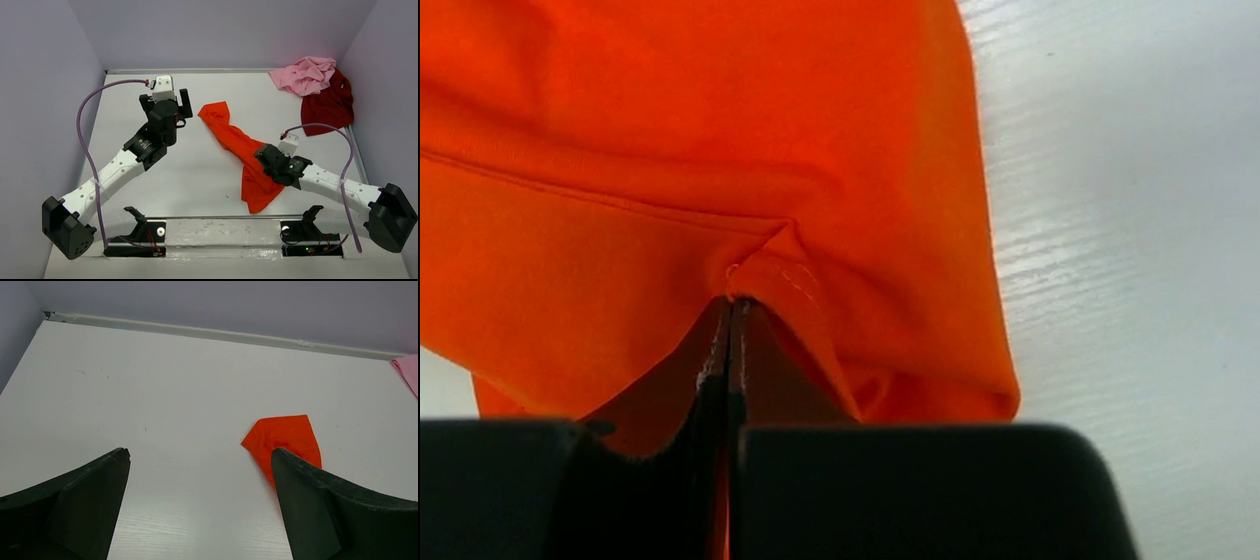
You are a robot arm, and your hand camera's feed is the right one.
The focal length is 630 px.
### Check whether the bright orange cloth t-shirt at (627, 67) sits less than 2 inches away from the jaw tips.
Nope.

